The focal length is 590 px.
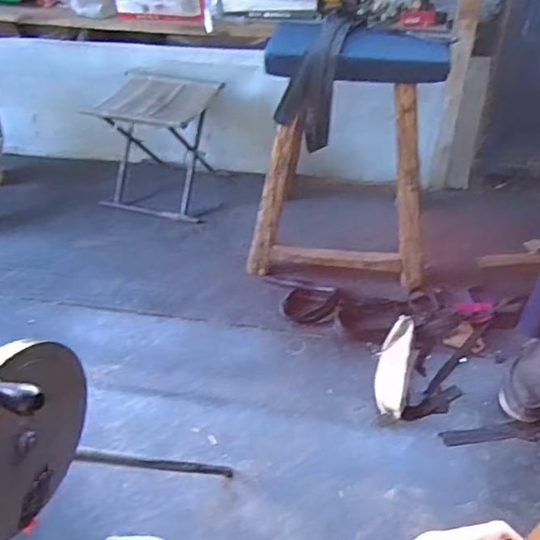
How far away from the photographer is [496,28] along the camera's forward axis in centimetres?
124.4

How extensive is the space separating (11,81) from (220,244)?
27.71 inches

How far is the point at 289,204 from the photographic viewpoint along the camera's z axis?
4.622 ft

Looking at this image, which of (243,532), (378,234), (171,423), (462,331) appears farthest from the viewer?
(378,234)

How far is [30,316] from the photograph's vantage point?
3.893 ft

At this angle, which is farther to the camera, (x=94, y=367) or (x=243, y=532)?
(x=94, y=367)

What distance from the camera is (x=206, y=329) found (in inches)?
45.78

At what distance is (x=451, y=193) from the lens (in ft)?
4.956

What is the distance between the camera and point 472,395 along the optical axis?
104.6cm

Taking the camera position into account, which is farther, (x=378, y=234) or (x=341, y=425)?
(x=378, y=234)

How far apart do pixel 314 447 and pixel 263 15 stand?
3.105ft

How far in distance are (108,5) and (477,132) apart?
0.923 meters

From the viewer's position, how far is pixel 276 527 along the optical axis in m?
0.849

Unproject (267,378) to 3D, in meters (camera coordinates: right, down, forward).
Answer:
(-0.005, 0.197, 1.078)

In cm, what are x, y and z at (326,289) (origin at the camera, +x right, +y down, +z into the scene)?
(11.8, 3.9, 121.8)

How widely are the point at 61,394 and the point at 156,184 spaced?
965 millimetres

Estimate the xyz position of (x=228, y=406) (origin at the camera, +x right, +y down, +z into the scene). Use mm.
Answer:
(-71, 238, 1032)

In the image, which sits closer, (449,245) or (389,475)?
(389,475)

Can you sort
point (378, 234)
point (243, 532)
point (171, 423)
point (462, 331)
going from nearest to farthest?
point (243, 532)
point (171, 423)
point (462, 331)
point (378, 234)

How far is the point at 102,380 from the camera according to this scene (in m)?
1.065

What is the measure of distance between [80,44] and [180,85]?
0.299 metres

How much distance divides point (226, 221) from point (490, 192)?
694mm

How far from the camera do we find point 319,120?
42.06 inches
